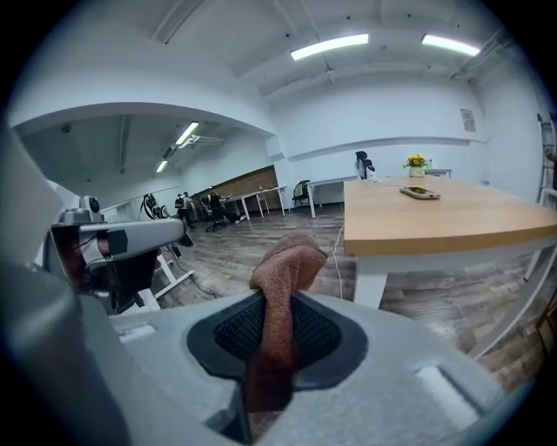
How far does the spot at pixel (275, 170) lie from the point of view of this shot? Report lengths in feet. Leave out the unit.
Answer:
11.4
I want to know how far the spot at pixel (242, 209) is from the camera. Report lengths in feet. Leave out the unit.
Answer:
15.6
Less than 10 feet from the camera: is that where the spot at pixel (239, 114) is?
Answer:
yes
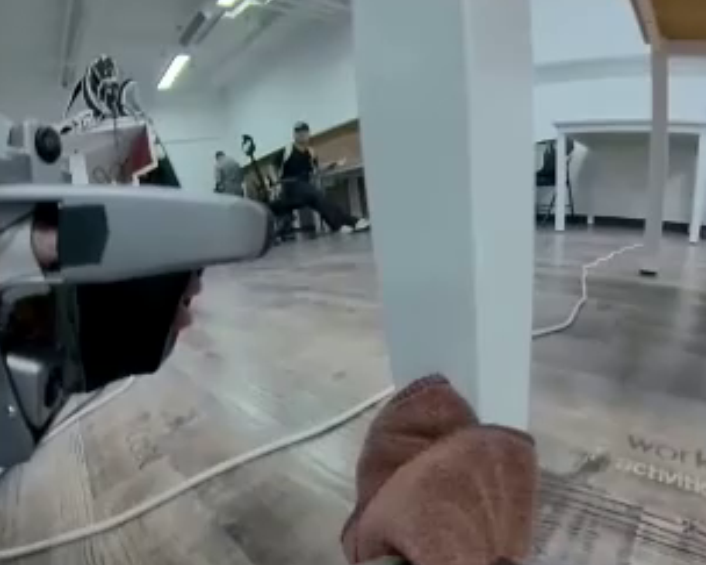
How far does the spot at pixel (570, 305) lie from the point of view of this shot? Report lengths in feet. Leave out the unit.
Answer:
2.1
I want to know how far the spot at pixel (604, 361) is from the camera. Report lengths in feet. Leave out the unit.
Answer:
1.2
Less than 30 feet from the camera: is that where the spot at pixel (347, 133) is?
Answer:
yes
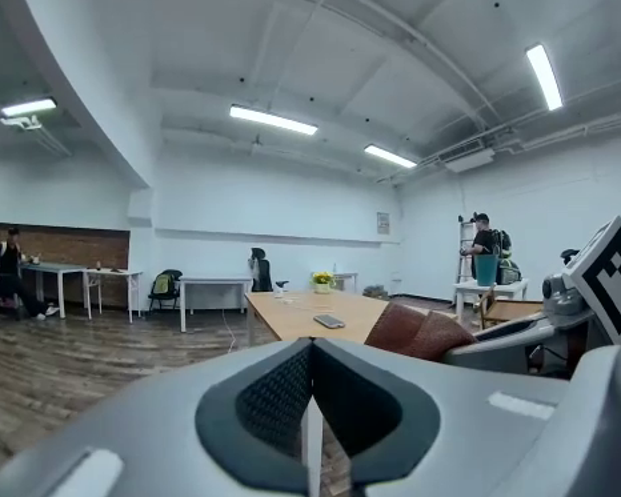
How far does the spot at pixel (321, 275) lie from the point of view of this shot? Report lengths in feet. Leave out the unit.
Answer:
5.3
I want to know how far the spot at pixel (228, 135) is from the camera. Report lengths in feet. Leave out the unit.
Answer:
9.8
Less than 7 feet from the camera: is that where the spot at pixel (252, 239) is?
Answer:
no
